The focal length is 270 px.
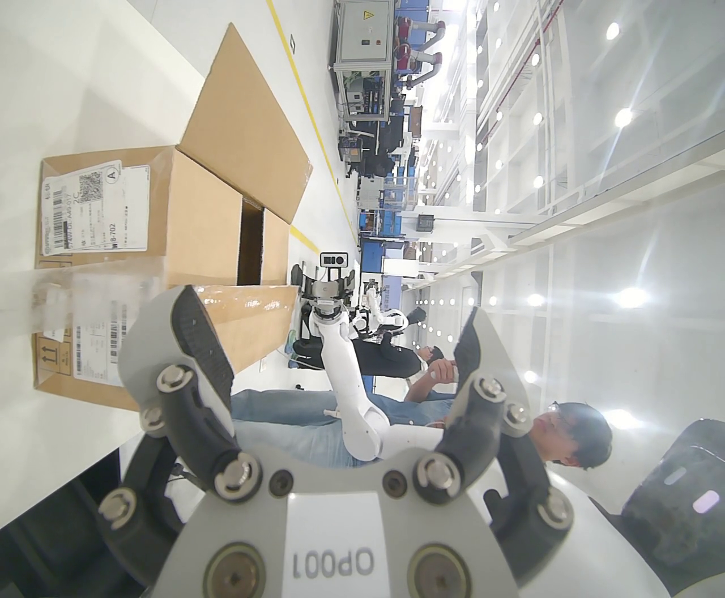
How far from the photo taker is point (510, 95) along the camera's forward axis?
5.633m

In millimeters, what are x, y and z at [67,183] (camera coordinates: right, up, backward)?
(-260, 104, -235)

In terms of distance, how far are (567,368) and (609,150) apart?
11.454 feet

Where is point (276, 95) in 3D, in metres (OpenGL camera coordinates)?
(-0.566, 1.666, -2.218)

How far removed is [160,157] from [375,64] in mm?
4699

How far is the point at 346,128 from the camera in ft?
16.599

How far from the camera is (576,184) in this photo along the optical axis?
4279 millimetres

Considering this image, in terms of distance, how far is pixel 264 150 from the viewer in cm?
34.2

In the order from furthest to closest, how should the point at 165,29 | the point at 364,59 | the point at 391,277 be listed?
the point at 391,277 → the point at 364,59 → the point at 165,29

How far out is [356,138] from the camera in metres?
5.139

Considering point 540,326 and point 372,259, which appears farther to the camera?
point 372,259

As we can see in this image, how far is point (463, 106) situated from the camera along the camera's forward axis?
629.5 centimetres

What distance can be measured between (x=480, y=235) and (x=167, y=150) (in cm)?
706.0

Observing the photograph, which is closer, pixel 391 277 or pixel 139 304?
pixel 139 304

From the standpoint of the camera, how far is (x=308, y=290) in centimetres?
56.2

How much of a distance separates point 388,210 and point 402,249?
1231 mm

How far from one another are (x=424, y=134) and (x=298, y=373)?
667.0cm

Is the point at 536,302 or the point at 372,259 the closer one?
the point at 536,302

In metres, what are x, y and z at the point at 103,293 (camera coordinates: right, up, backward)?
(-0.219, 0.001, -0.237)

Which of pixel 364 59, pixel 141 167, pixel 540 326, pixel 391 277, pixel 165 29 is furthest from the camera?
pixel 391 277

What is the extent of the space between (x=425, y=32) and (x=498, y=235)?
4.148m

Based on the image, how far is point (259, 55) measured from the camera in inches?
72.88

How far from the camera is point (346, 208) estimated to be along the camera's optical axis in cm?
629.7
